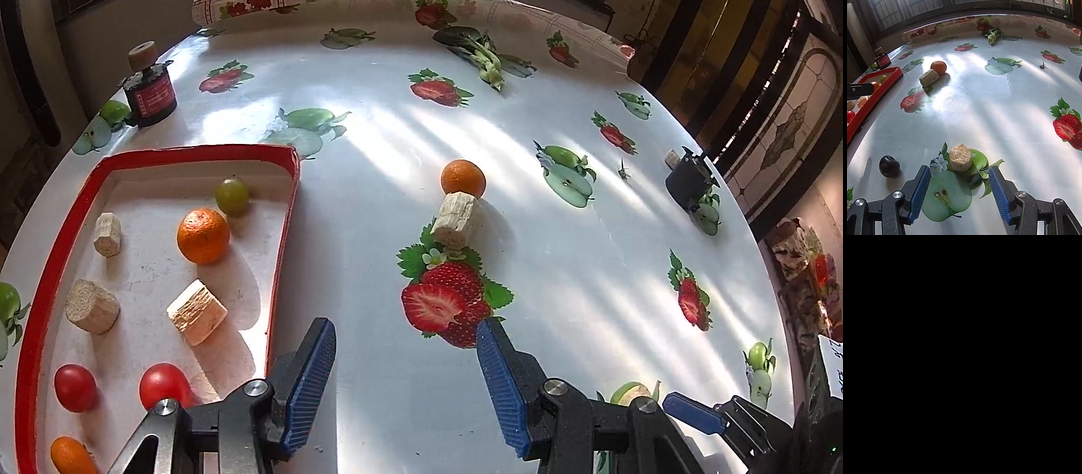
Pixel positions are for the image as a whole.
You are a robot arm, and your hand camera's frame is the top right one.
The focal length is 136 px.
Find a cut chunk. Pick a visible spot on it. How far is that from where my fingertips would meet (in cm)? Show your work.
Where the fingertips would meet: pixel (959, 170), depth ~ 12.9 cm
Cut chunk: pixel (960, 157), depth ~ 13.4 cm
Forward = object depth - fingertip depth = 13.4 - 12.9 = 0.5 cm
Right of the fingertips ~ 0.1 cm
Down from the fingertips ~ -1.2 cm
Straight-line distance = sqrt(forward**2 + right**2 + down**2) = sqrt(0.5**2 + 0.1**2 + (-1.2)**2) = 1.3 cm
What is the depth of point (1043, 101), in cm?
17.7
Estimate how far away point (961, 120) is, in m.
0.19
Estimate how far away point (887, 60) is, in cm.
43.5
